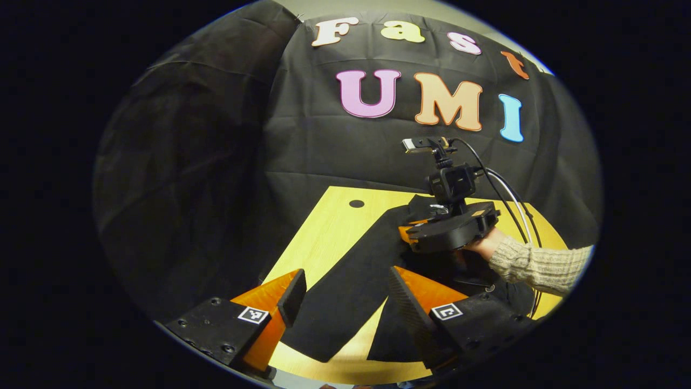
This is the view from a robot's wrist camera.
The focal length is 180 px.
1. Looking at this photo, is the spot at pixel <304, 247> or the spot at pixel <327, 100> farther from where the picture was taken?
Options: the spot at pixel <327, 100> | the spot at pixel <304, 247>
the spot at pixel <327, 100>
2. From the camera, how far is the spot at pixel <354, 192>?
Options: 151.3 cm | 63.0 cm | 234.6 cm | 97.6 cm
63.0 cm
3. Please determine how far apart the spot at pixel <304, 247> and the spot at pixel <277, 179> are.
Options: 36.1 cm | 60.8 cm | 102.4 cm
60.8 cm
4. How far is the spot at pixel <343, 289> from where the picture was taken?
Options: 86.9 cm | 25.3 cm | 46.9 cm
25.3 cm
